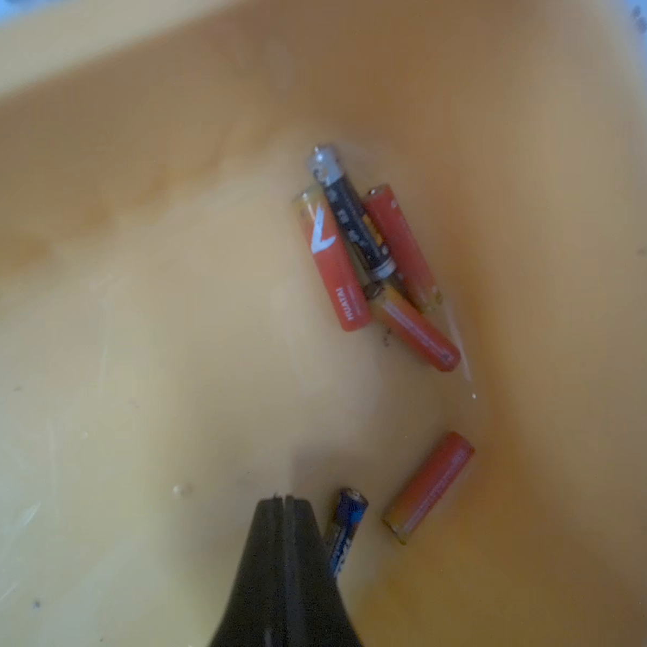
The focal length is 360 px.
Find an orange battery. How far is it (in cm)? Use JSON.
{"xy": [328, 250], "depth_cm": 10.6}
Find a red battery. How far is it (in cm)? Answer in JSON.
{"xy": [444, 466], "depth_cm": 13.4}
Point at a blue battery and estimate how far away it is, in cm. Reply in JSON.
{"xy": [350, 508], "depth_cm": 12.3}
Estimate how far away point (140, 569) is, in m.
0.104
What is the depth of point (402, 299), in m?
0.117
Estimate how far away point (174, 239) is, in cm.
9.7
